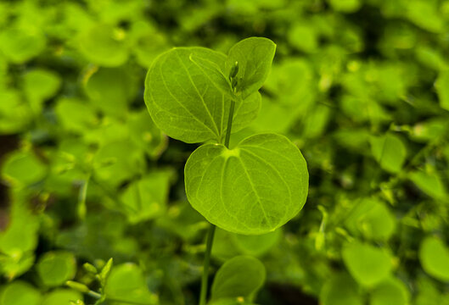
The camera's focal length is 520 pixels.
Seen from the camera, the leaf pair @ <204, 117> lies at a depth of 16.2 centimeters.
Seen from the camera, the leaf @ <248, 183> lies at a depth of 15.8 centimeters.
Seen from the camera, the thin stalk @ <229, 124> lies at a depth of 15.5 centimeters.
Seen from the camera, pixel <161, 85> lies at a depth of 15.8 centimeters.
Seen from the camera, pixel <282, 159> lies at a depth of 15.8 centimeters.
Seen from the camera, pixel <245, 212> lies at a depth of 15.6 centimeters.
